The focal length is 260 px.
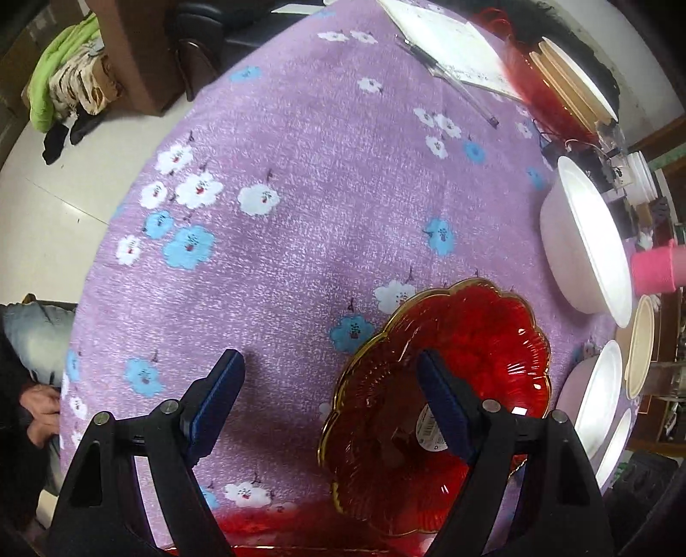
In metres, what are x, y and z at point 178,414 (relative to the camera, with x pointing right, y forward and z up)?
(-0.048, 0.066, -0.042)

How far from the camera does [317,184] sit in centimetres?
13.9

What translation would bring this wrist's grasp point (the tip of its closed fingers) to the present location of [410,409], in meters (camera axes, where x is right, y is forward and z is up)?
(0.046, 0.003, -0.039)

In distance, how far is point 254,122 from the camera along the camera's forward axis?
0.136 meters

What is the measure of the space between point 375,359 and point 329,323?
0.032 m

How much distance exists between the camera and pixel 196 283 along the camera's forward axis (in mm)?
120

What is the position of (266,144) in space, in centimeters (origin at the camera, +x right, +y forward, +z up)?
(-3.6, 13.5, 7.9)

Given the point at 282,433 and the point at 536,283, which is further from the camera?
the point at 536,283

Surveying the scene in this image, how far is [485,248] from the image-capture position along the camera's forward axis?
0.158m

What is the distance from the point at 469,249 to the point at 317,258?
0.100 m

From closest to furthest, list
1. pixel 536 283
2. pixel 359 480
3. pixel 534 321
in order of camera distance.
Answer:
pixel 359 480
pixel 534 321
pixel 536 283

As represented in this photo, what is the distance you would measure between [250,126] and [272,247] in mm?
79

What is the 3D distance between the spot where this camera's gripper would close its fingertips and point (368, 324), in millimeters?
24

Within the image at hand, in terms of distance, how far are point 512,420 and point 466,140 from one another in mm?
200

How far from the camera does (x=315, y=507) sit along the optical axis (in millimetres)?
117

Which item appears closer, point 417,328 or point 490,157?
point 417,328

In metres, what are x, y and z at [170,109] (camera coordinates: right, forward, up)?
(-0.766, 0.899, 0.831)

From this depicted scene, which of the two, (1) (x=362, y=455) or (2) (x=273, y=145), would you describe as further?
(2) (x=273, y=145)

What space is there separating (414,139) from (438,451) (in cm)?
20.9

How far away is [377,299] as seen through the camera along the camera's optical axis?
0.456 ft

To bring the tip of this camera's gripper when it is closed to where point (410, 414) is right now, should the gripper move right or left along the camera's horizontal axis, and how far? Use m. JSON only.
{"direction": "right", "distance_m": 0.047}

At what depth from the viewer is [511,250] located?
16.3 cm

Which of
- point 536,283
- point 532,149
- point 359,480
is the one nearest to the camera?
point 359,480

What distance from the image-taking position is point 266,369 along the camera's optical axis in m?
0.124

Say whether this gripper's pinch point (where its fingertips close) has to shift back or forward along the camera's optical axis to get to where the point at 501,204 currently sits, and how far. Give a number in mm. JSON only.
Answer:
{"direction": "forward", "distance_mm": 37}

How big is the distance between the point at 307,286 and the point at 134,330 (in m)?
0.097

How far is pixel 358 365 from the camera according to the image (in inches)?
4.28
